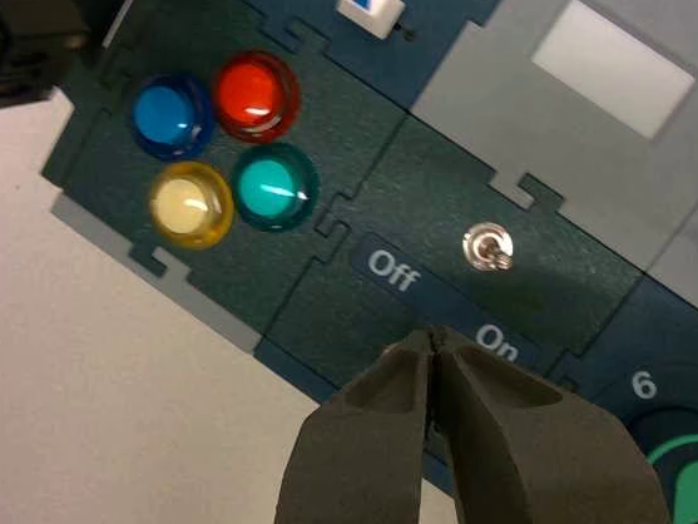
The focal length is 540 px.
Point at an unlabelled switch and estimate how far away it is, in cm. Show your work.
Location: (488, 246)
Edge pixels: (463, 246), (513, 246)
Size in the image = 513 − 463 = 50 px
Actual size ≈ 1.8 cm
Distance from the camera = focal length × actual size ÷ size in the image = 540 × 1.8 ÷ 50 = 19.4 cm
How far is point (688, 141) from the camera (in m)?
0.180
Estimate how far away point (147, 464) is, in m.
0.320
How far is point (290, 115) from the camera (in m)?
0.194
